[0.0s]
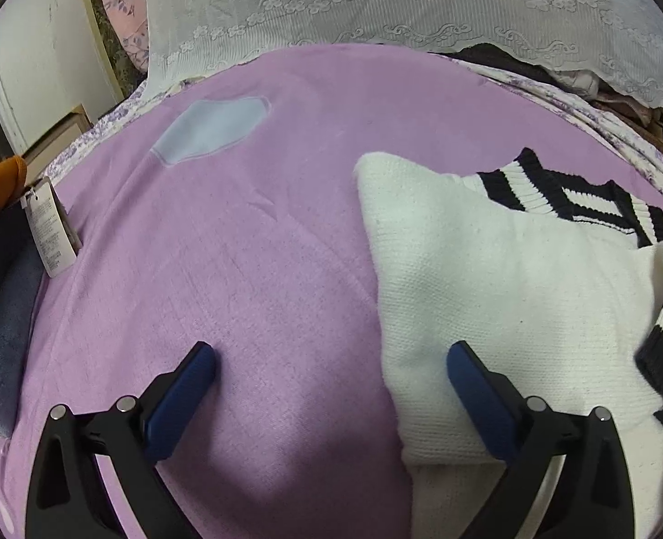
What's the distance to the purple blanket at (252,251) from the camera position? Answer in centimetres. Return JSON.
{"estimate_cm": 14.4}
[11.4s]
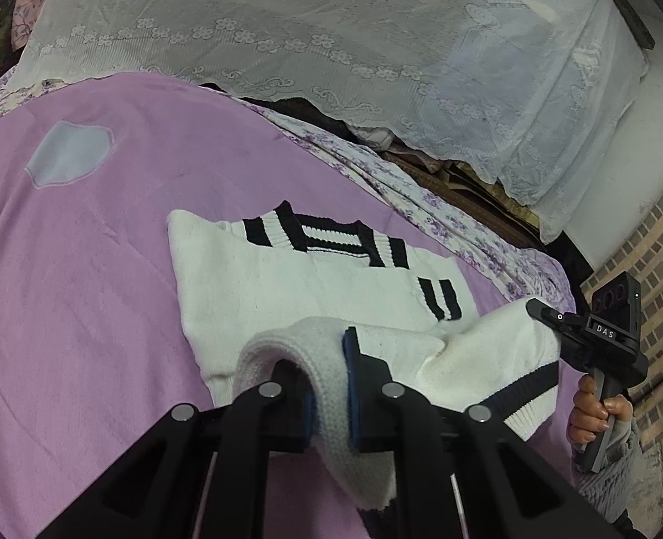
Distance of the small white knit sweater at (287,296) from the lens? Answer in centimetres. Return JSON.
{"estimate_cm": 25.1}
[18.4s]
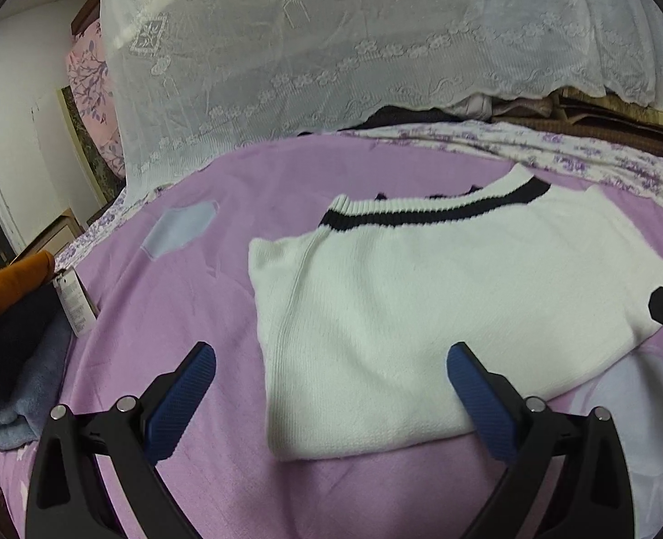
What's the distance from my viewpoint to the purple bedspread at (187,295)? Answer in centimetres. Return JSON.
{"estimate_cm": 25.8}
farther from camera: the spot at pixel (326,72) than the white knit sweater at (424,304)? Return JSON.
{"estimate": true}
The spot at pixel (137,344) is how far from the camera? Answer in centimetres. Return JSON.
{"estimate_cm": 21.5}
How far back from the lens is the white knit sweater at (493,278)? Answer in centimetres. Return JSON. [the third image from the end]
{"estimate_cm": 11.4}
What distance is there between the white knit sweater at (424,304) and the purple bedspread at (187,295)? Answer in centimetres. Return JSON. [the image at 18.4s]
{"estimate_cm": 22.3}
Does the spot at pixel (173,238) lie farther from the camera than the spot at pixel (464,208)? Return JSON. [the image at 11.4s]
{"estimate": false}
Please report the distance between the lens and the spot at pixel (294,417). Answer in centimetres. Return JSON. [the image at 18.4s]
{"estimate_cm": 14.0}
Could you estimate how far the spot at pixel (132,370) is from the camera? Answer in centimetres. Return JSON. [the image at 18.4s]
{"estimate_cm": 18.9}
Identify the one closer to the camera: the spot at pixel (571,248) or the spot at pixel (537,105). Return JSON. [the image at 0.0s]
{"estimate": "spot at pixel (571,248)"}
